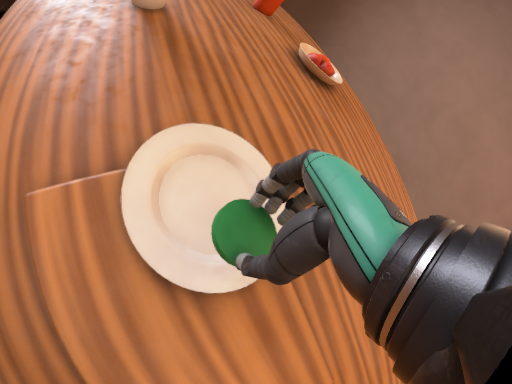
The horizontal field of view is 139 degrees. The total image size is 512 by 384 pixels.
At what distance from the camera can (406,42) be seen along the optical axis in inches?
56.82

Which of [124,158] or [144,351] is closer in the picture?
[144,351]

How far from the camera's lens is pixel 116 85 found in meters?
0.257

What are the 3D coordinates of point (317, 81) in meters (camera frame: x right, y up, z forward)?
(0.223, 0.400, 0.673)

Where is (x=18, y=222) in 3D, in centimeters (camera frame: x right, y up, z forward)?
(-27.1, -3.5, 12.8)

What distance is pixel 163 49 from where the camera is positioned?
338 millimetres

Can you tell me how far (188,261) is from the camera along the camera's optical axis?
8.10 inches

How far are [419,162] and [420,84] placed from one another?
0.832 m

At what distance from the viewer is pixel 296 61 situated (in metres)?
0.652

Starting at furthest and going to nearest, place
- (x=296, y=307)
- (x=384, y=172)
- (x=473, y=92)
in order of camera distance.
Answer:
(x=473, y=92)
(x=384, y=172)
(x=296, y=307)

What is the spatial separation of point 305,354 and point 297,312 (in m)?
0.073

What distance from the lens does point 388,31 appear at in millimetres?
1537

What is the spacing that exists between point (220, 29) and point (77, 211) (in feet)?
1.936

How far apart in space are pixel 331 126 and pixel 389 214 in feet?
1.844

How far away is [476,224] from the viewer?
1.313 m

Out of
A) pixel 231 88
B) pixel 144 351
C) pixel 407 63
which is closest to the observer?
pixel 144 351

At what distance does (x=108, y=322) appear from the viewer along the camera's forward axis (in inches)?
5.68

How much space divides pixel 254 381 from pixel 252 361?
0.032m

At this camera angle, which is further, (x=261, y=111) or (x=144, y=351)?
(x=261, y=111)

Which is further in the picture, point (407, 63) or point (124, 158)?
point (407, 63)

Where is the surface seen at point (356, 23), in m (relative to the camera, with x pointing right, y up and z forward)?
(1.209, 2.026, 1.768)

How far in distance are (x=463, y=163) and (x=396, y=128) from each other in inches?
33.15

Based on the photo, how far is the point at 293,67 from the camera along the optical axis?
2.003 ft
